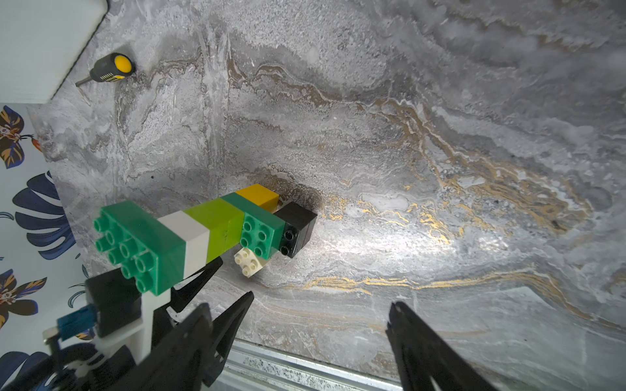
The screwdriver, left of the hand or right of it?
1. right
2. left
2

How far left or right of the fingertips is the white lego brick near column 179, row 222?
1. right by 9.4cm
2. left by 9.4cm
2

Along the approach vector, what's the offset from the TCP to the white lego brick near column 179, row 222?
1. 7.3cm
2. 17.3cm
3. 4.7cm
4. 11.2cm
1

